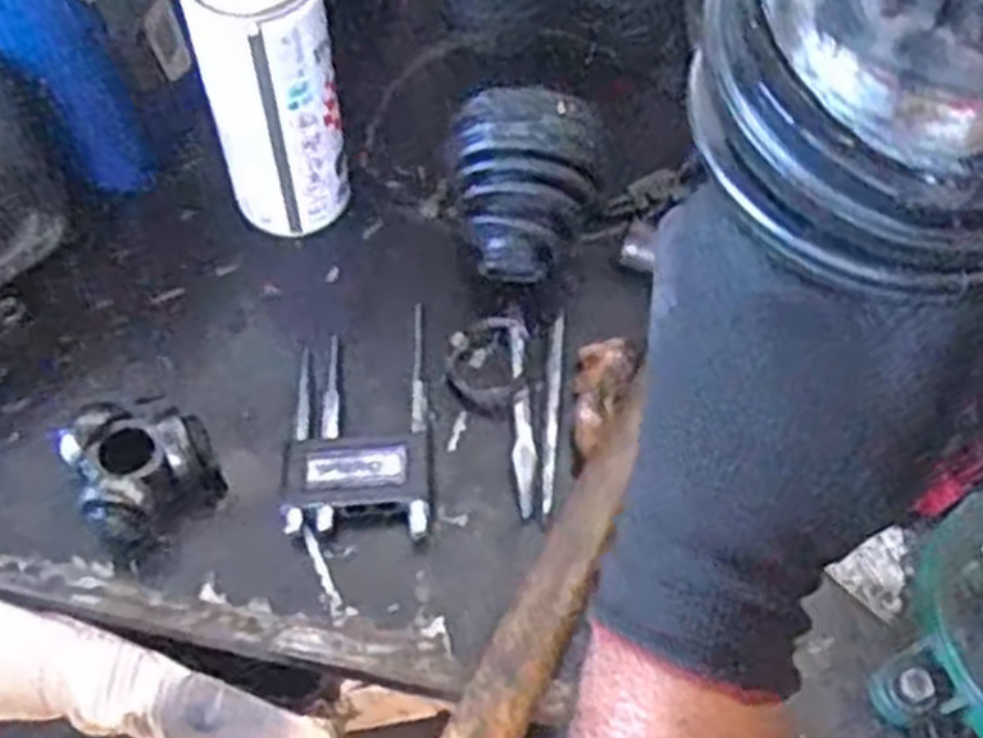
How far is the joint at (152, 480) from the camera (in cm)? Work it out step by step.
Edges: (93, 404), (149, 550)
Real size ≈ 7.6 cm
Size in the image = √((149 - 93)² + (550 - 404)²) = 156 px
Focal length ≈ 1110 px
Distance = focal length · real size / size in the image = 1110 · 7.6 / 156 = 54.1 cm
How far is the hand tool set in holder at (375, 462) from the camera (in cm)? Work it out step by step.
Edges: (419, 304), (418, 545)
Real size ≈ 12.5 cm
Size in the image = √((419 - 418)² + (545 - 304)²) = 241 px
Distance = focal length · real size / size in the image = 1110 · 12.5 / 241 = 57.6 cm
